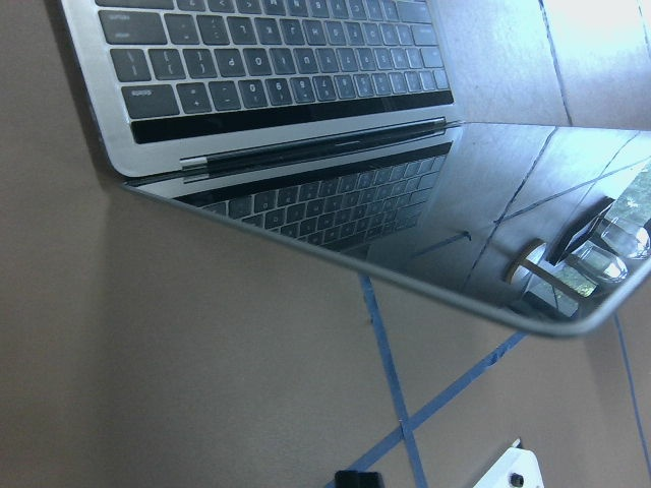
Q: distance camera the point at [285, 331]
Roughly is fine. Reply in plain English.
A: I'd estimate 283mm.
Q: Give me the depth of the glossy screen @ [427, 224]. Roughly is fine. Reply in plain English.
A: It's 154mm away.
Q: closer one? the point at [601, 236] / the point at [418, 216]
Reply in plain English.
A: The point at [601, 236], it seems.
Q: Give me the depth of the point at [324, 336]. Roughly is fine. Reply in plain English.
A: It's roughly 302mm from the lens.
